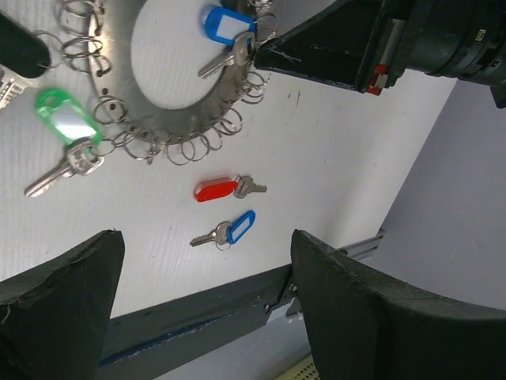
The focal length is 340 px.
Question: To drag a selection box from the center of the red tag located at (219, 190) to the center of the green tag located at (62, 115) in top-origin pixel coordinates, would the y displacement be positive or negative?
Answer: negative

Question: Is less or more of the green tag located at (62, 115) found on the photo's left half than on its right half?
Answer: more

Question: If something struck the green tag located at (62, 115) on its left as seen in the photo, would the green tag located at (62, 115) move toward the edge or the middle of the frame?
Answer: the middle

